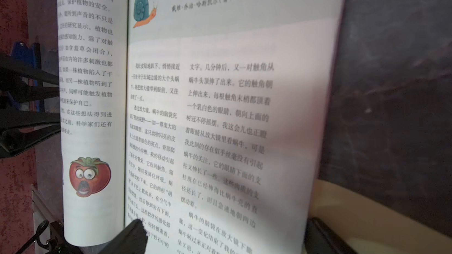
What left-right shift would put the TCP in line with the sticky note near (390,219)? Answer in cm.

right: 7.0cm

